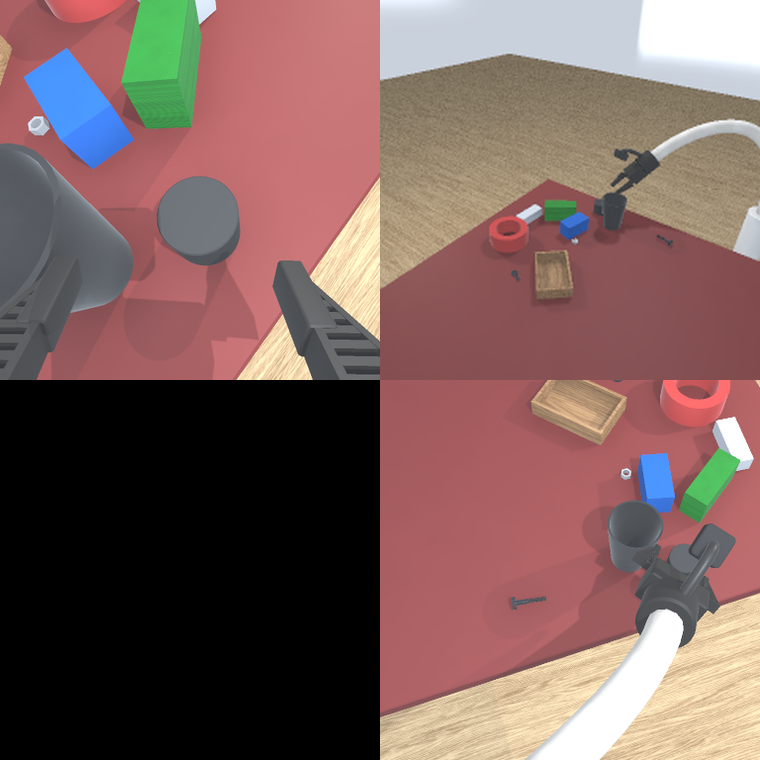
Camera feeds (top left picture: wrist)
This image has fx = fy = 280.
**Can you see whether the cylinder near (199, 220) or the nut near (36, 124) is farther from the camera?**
the nut

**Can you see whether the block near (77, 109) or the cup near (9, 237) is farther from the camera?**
the block

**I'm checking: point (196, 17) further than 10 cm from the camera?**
yes

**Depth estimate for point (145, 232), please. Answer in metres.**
approx. 0.206 m

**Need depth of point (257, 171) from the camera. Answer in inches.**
approx. 8.2 in

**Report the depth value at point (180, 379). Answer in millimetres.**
approx. 166 mm

